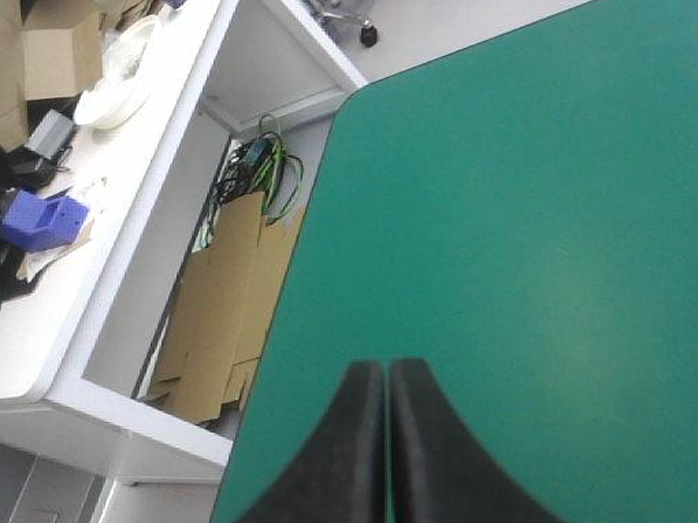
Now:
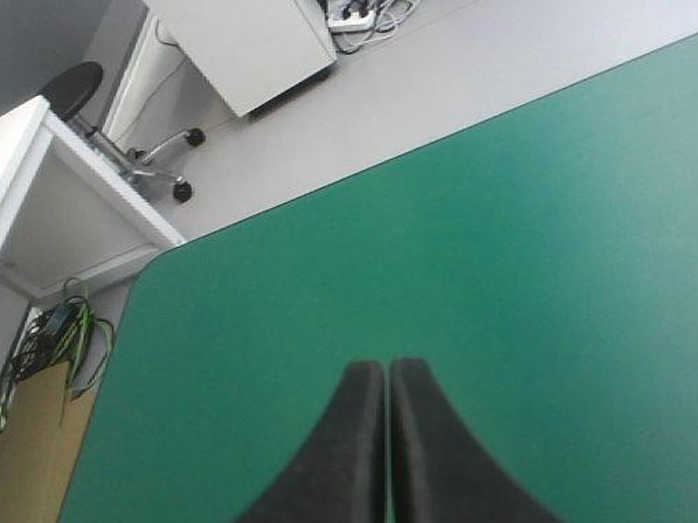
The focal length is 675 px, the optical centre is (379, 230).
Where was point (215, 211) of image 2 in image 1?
[400, 57]
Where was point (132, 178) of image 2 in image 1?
[321, 20]
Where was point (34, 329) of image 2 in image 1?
[235, 159]
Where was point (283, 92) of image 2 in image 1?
out of view
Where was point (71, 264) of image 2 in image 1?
[267, 102]
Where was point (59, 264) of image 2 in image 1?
[255, 101]
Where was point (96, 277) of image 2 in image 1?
[288, 115]
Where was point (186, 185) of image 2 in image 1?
[373, 29]
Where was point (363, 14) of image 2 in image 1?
out of view
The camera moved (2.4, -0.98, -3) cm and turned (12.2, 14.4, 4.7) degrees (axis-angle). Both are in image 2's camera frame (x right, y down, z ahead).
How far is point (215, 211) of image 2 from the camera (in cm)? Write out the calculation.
Same point in image 1: (400, 57)
Lens distortion: small
With the camera's turn undone = (400, 57) rotated by (-12.2, -14.4, -4.7) degrees = (221, 208)
Disparity in x = 221 - 215 = 6 px, too small to triangulate
Depth by eye: about 219.6 cm
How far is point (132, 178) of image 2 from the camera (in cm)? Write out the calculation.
Same point in image 1: (321, 20)
Lens distortion: small
With the camera's turn undone = (321, 20) rotated by (-12.2, -14.4, -4.7) degrees = (137, 176)
Disparity in x = 137 - 132 = 5 px, too small to triangulate
Depth by eye: about 247.6 cm
